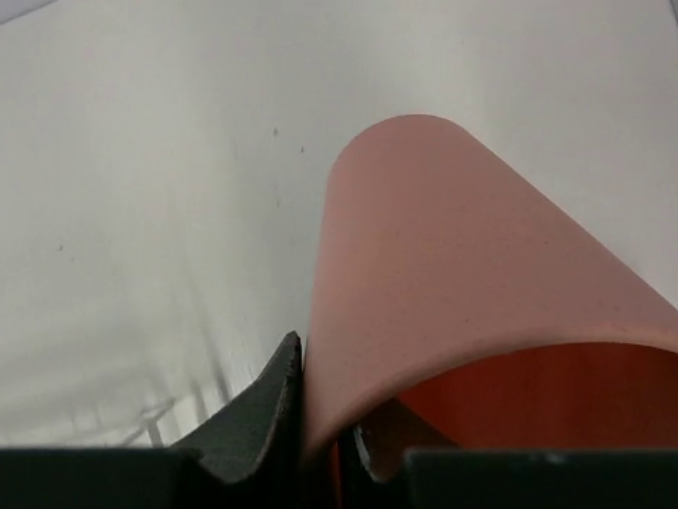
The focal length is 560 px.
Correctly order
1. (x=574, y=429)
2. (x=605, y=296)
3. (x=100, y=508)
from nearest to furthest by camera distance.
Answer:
(x=100, y=508) → (x=605, y=296) → (x=574, y=429)

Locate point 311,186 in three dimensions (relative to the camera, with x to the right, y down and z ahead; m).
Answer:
(-0.021, -0.050, 0.414)

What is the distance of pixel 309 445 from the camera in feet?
0.304

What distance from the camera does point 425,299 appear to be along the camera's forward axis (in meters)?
0.099

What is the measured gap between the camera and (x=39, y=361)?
0.447 metres

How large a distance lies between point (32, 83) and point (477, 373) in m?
0.441

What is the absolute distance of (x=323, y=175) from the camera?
41.2 cm

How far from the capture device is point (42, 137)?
17.51 inches

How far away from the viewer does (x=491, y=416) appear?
6.15 inches

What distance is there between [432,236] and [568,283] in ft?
0.104

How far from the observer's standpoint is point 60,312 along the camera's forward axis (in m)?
0.444

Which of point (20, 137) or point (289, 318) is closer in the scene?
point (289, 318)

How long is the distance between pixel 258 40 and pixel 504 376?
0.342 m

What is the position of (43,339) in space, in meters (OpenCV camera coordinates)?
(-0.241, 0.069, 0.446)

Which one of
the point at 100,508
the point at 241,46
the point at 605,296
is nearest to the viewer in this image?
the point at 100,508

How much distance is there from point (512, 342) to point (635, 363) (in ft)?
0.223

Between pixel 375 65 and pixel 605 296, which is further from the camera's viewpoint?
pixel 375 65

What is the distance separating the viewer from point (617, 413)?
5.39 inches

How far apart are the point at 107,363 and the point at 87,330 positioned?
0.102 feet

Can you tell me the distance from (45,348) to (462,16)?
1.348 feet

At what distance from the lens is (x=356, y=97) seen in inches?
16.09

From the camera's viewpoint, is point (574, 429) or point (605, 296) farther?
point (574, 429)

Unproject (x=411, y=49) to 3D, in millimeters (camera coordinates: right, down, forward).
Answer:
(52, -147, 403)
